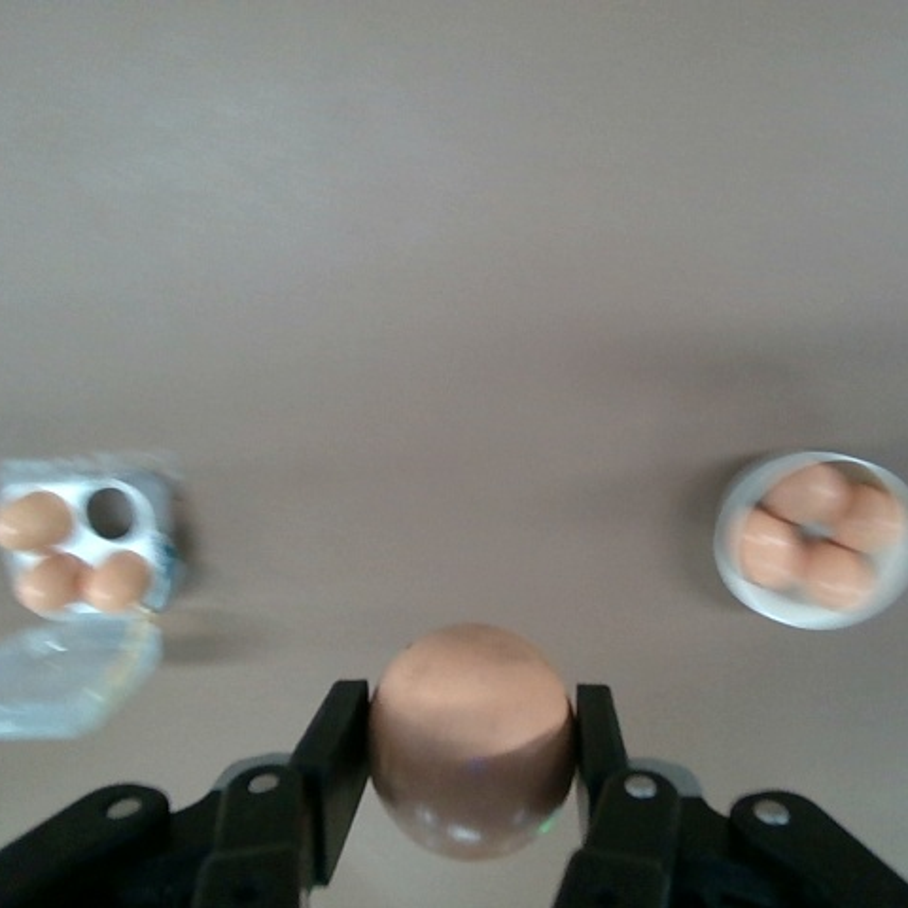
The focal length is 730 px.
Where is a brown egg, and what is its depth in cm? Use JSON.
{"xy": [470, 708], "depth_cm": 14.9}
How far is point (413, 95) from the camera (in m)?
0.435
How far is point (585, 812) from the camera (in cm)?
12.4
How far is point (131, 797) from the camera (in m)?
0.110
